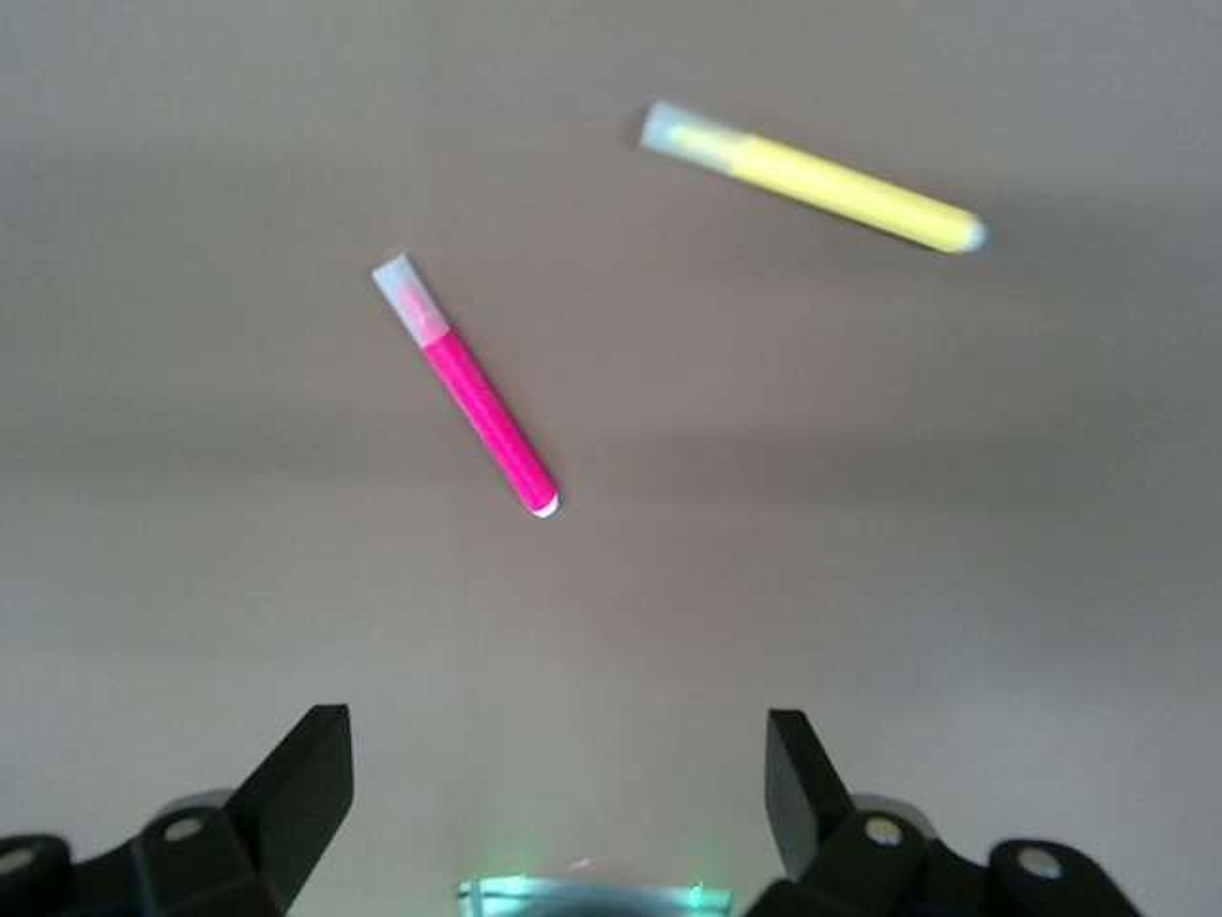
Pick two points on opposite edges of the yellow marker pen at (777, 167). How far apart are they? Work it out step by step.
Physical size ≈ 13.7 cm
Edge pixels: (645, 122), (984, 239)
Size in pixels = √((984 − 645)² + (239 − 122)²) = 359 px
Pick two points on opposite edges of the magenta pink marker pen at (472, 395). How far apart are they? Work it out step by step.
Physical size ≈ 13.0 cm
Edge pixels: (387, 264), (550, 513)
Size in pixels = √((550 − 387)² + (513 − 264)²) = 298 px
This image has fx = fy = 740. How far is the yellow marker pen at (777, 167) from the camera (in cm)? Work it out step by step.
Depth = focal length × physical size ÷ size in pixels = 740 × 13.7 ÷ 359 = 28.2 cm
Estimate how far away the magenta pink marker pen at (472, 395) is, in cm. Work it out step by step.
Depth = focal length × physical size ÷ size in pixels = 740 × 13.0 ÷ 298 = 32.3 cm
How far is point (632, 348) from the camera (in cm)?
31.1
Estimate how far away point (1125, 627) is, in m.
0.376
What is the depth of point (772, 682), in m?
0.406
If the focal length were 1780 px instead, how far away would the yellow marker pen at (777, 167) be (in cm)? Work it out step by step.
Depth = focal length × physical size ÷ size in pixels = 1780 × 13.7 ÷ 359 = 67.9 cm
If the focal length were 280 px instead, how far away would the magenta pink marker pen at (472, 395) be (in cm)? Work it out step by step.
Depth = focal length × physical size ÷ size in pixels = 280 × 13.0 ÷ 298 = 12.2 cm
